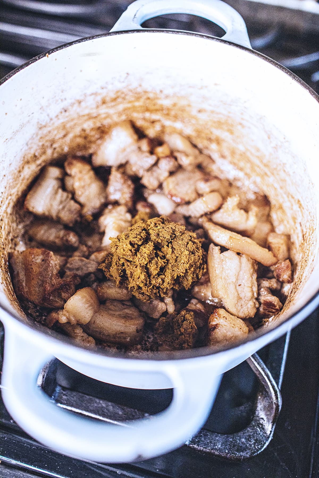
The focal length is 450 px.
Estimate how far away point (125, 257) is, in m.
0.256
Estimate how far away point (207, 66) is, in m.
0.283
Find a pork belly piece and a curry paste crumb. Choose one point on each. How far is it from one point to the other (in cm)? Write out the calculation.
Pork belly piece: at (234, 281), depth: about 26.9 cm
Curry paste crumb: at (155, 258), depth: about 25.5 cm
Difference across the image: about 5.0 cm
Depth difference = 26.9 - 25.5 = 1.4 cm
Straight-line distance = sqrt(difference across the image^2 + depth difference^2) = sqrt(5.0^2 + 1.4^2) = 5.2 cm
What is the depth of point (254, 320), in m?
0.271
